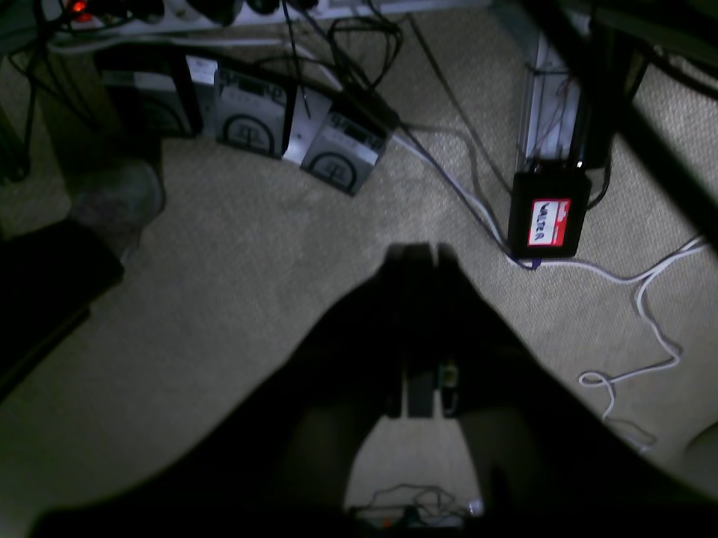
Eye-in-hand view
What's the spatial distance between the power brick at <550, 220> and point <179, 35>? Round it.
=> roughly 21 inches
Quick one: depth of the power brick at <550, 220>? Round it.
=> Somewhere near 22 inches.
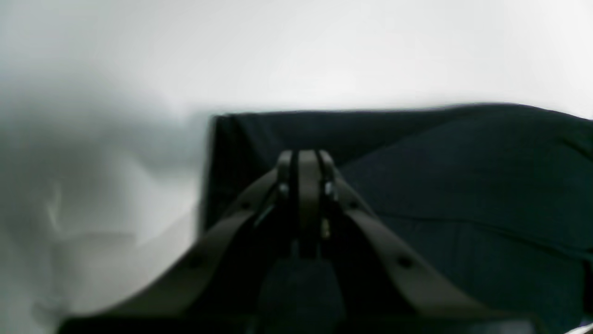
What's the spatial distance between point <400, 66> and point <202, 177>? Round it.
=> roughly 8 inches
Quick one: depth of point <87, 242>? Round it.
=> Somewhere near 7 inches.
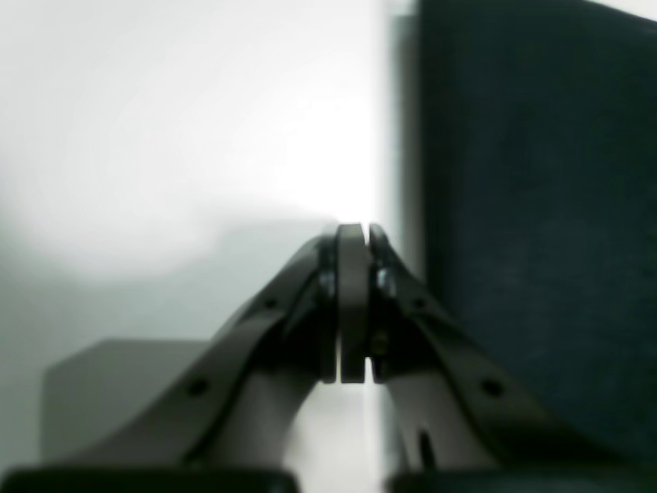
What's the spatial distance between point <506, 146> and point <521, 213>? Round it.
=> roughly 1 inch
Quick one: depth of point <195, 90>? Round it.
=> Somewhere near 5 inches.
